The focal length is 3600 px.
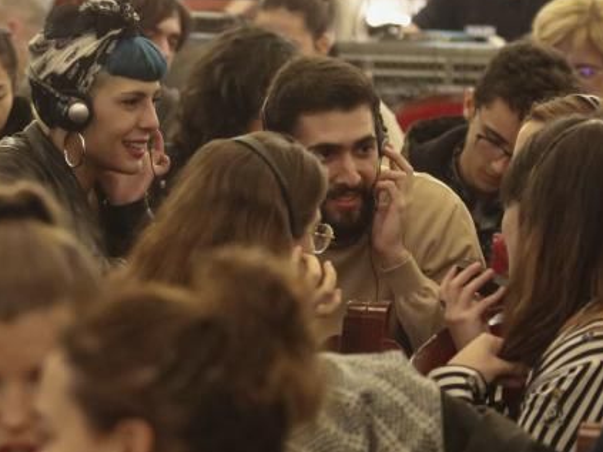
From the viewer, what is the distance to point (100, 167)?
20.7 ft

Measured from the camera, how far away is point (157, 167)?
640 cm

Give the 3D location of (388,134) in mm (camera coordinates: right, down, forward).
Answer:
(175, -183, 7239)

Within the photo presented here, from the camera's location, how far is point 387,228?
19.8 ft

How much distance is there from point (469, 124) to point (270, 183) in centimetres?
291

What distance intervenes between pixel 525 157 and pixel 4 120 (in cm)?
304

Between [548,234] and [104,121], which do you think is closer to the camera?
[548,234]

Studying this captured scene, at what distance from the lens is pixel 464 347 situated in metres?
5.00

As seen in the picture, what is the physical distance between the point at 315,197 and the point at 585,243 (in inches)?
13.6

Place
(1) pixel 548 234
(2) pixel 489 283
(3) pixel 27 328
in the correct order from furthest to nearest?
(2) pixel 489 283 → (1) pixel 548 234 → (3) pixel 27 328

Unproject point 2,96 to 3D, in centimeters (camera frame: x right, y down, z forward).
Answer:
(-67, -29, 799)

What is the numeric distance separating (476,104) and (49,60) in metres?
1.14

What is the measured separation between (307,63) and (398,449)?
8.33 ft

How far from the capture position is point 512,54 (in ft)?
22.9

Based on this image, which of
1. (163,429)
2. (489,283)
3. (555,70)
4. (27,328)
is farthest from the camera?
(555,70)

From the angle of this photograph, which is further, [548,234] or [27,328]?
[548,234]

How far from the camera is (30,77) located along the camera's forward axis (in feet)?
20.6

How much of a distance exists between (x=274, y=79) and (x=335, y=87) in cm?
26

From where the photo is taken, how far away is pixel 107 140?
6233 mm

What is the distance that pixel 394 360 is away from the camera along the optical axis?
398cm

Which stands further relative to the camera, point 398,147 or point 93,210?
point 398,147

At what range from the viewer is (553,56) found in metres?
7.00

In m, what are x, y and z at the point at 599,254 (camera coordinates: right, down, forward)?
(0.37, 0.04, 4.53)
